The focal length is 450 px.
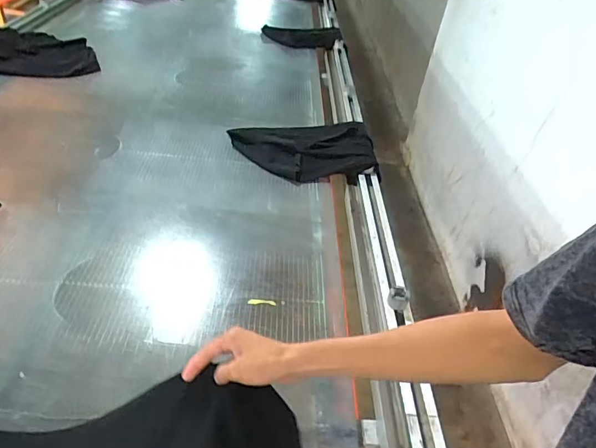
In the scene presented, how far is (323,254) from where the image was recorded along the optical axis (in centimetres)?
95.8

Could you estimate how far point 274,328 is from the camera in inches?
31.36

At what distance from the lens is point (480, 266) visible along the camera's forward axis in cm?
183.9

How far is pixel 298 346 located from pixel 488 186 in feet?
4.811

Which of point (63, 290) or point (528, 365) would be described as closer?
point (528, 365)

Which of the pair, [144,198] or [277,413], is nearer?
[277,413]

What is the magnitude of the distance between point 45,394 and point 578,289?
0.694 meters

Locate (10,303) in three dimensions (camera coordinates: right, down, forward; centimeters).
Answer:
(-49.3, 13.5, 77.3)

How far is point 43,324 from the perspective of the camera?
29.65 inches

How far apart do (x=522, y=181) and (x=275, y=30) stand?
123.4 cm

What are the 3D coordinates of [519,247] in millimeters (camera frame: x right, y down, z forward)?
(815, 87, 1631)

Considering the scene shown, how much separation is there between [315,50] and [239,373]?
1.725 m

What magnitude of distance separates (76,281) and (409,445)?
0.631 metres

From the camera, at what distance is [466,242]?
190.2 centimetres

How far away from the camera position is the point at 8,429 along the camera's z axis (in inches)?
24.38

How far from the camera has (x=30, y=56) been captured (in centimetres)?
135.5

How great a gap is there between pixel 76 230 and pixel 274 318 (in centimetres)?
44.4

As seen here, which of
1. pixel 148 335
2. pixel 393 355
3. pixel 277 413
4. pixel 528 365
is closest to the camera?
pixel 528 365

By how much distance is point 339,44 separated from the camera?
2.232 metres

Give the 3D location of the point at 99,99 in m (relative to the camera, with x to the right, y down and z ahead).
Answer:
(-0.578, -0.363, 1.302)

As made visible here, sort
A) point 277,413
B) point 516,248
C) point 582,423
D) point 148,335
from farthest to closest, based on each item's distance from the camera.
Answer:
point 516,248, point 148,335, point 277,413, point 582,423

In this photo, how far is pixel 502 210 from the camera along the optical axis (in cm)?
166.4
